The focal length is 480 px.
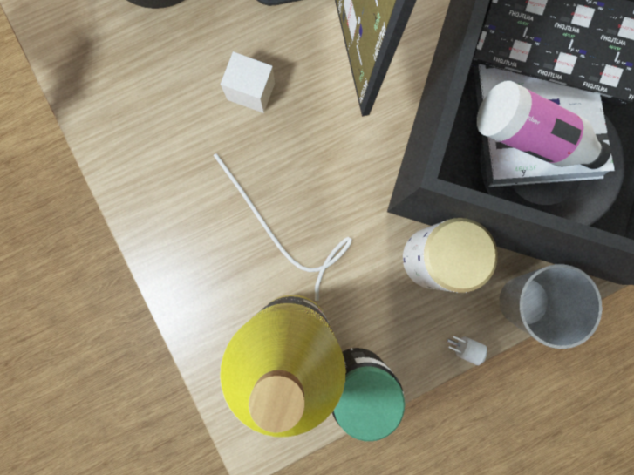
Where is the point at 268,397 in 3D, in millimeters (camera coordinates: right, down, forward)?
(-26, 86, 256)

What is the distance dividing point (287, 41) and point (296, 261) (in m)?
0.271

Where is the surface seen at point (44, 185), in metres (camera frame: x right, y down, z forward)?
(-0.733, -0.141, 1.298)

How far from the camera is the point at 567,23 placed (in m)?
0.519

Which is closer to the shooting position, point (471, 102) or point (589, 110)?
point (589, 110)

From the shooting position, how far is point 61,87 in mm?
581

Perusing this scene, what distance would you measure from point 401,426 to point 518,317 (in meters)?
0.881

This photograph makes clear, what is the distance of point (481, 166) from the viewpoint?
56.0cm

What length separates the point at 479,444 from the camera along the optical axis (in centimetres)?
127.6

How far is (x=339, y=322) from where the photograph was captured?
56.8cm

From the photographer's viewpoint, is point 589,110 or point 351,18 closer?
point 351,18

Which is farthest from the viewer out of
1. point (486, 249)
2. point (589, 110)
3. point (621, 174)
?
point (621, 174)

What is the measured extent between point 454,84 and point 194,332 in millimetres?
389

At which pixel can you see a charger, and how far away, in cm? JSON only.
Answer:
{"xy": [469, 349], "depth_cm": 53.2}

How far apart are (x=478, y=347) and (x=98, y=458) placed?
44.63 inches

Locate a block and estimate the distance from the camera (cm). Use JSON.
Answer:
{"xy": [248, 82], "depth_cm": 53.7}

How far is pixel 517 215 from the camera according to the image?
1.346 feet

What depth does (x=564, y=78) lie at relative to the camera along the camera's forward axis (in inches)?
20.75

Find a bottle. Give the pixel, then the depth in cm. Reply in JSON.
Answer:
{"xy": [283, 369], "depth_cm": 27.6}

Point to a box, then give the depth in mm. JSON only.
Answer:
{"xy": [569, 37], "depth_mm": 521}

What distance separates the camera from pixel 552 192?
1.900ft
